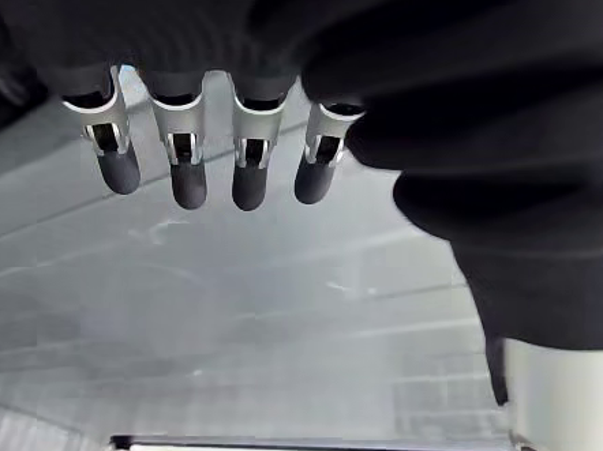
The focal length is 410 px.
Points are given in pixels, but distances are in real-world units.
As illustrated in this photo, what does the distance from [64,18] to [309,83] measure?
4.2 centimetres

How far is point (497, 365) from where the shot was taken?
0.106 m

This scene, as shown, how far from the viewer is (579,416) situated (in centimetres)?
9.7

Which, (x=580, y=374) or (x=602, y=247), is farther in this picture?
(x=580, y=374)

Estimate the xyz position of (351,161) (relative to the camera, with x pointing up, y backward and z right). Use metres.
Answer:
(0.029, -0.197, 0.023)

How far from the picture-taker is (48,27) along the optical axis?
0.070 meters

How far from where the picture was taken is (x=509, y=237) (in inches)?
2.60

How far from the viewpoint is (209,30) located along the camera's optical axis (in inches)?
2.69

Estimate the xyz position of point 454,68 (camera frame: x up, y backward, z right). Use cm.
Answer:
(1.9, -5.5, 1.9)

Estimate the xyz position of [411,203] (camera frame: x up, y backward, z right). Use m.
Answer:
(0.004, -0.075, 0.019)

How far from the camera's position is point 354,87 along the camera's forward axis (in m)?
0.064

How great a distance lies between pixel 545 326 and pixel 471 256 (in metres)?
0.021

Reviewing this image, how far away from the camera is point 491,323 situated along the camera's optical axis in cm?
9.2

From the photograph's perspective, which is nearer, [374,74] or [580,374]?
[374,74]

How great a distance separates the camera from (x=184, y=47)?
0.240ft

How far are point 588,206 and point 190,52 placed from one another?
6.6 centimetres

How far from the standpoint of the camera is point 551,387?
0.310 feet

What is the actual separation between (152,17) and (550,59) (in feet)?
0.185

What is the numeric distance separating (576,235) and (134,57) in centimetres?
7.8

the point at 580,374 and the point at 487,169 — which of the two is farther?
the point at 580,374

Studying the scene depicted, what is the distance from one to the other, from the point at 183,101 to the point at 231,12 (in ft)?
0.232
